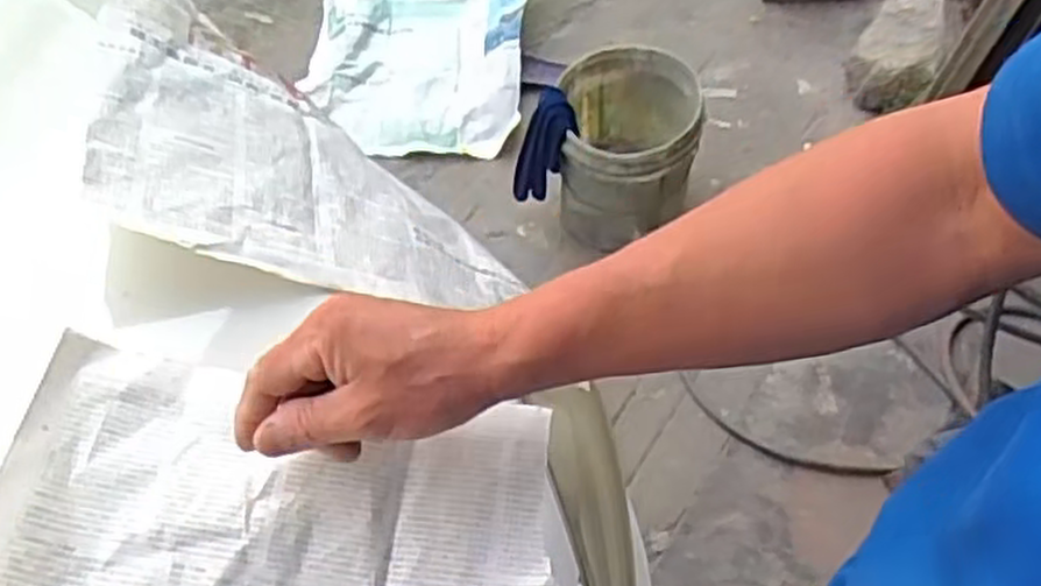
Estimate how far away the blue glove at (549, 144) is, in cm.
162.5
